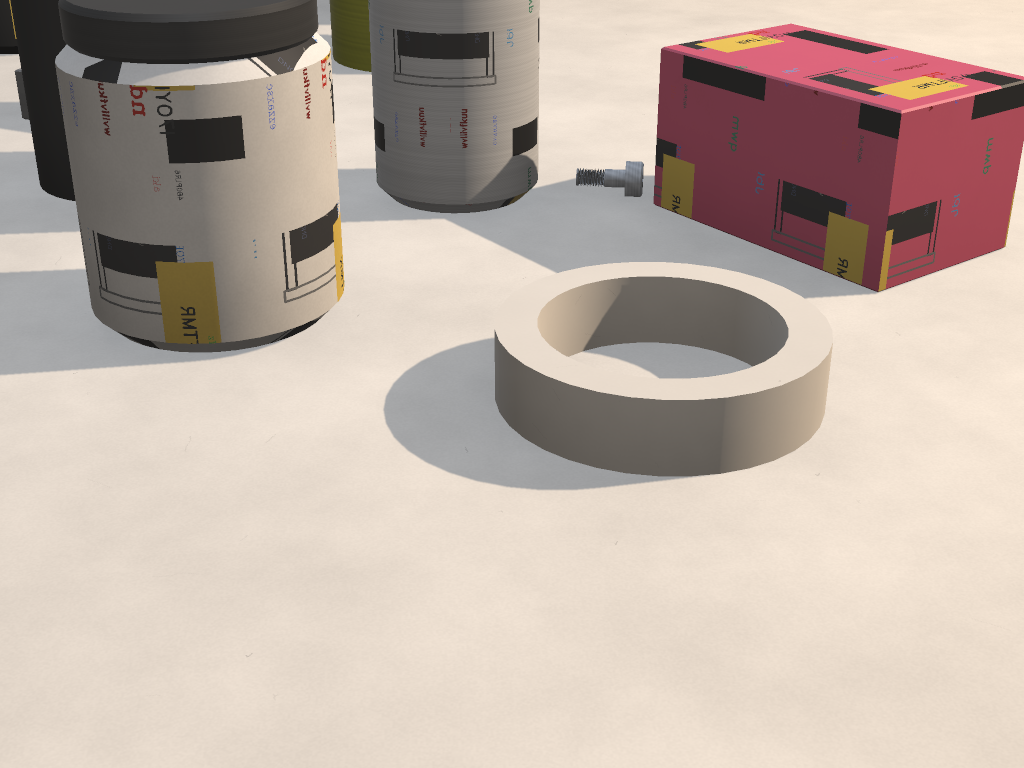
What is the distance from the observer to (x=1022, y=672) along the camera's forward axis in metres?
0.304

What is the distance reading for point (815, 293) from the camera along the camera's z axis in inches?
19.62

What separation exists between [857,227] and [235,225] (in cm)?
22.4

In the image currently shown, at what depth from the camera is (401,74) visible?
0.550m

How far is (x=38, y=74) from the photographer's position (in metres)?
0.570

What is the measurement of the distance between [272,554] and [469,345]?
13.4 cm

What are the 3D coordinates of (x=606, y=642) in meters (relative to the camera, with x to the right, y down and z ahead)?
(0.022, 0.059, 0.314)

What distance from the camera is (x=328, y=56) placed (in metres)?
0.444

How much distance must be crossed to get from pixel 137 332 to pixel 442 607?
17.7 cm

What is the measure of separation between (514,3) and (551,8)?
17.11 inches

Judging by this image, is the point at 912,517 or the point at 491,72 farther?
the point at 491,72

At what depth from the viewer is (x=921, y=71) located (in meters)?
0.518

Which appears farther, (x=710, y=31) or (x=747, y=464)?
(x=710, y=31)

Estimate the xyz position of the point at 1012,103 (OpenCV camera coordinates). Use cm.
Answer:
(18.6, -10.4, 50.6)

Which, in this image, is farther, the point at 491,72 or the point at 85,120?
the point at 491,72

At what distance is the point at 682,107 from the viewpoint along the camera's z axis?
55.4 centimetres

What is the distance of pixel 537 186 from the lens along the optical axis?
608mm
